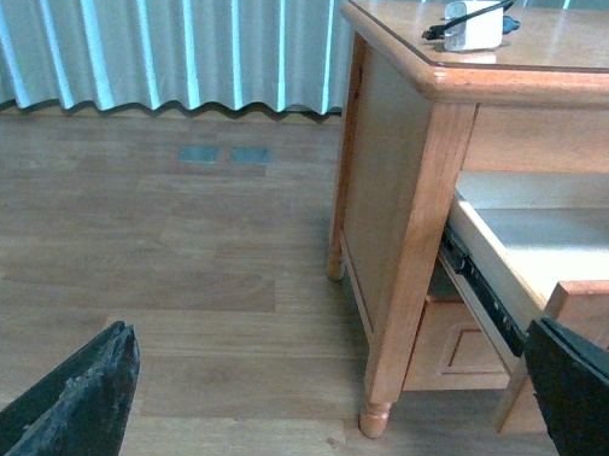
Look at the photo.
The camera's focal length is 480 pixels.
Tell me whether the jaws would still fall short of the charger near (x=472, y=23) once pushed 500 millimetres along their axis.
no
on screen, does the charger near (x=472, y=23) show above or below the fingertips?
above
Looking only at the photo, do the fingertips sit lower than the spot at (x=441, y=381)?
no
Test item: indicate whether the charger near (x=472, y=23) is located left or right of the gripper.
right
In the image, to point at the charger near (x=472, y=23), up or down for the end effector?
up
